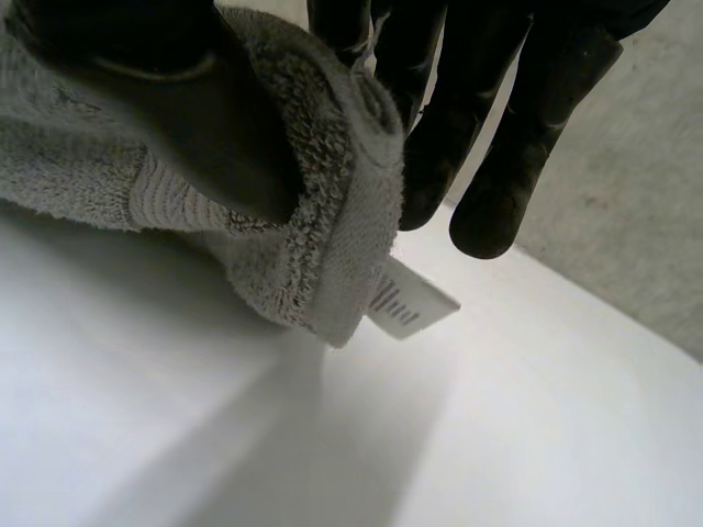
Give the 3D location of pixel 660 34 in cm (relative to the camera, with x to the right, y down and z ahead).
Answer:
(36.3, -26.2, 49.8)

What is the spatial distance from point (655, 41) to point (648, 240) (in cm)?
24.1

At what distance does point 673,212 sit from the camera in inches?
21.22

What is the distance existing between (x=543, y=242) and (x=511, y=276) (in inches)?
4.15

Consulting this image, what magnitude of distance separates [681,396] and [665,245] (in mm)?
193

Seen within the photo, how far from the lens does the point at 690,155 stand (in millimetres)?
516

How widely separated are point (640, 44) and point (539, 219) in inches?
9.27

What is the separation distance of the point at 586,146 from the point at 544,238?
13.3 centimetres

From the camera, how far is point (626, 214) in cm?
56.3

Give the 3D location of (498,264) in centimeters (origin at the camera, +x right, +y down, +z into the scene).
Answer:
(19.6, 0.6, 56.3)

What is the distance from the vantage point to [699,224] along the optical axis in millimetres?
531

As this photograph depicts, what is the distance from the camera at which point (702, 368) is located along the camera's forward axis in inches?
21.67

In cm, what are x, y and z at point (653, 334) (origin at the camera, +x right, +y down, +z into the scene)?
(40.7, 9.9, 57.2)

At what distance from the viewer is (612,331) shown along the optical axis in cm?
53.6

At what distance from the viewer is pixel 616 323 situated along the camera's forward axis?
55.7 centimetres

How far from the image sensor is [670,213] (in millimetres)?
541

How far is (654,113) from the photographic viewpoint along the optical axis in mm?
521

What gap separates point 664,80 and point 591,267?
0.798 ft
